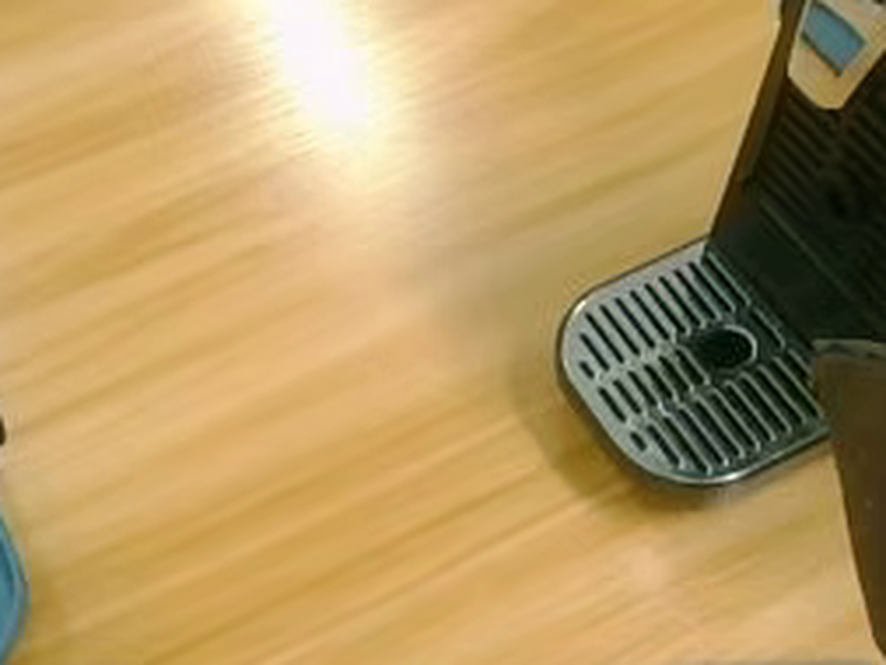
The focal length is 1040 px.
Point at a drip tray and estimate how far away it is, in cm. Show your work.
Pixel: (691, 376)
Edges: (593, 422), (787, 325)
Apparent size = sqrt((787 - 593)^2 + (422 - 325)^2) = 217 px
Real size ≈ 7.4 cm
Depth = focal length * real size / apparent size = 1040 * 7.4 / 217 = 35.5 cm
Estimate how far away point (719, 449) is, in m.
0.32
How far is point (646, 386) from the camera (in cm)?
33.4
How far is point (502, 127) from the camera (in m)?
0.42
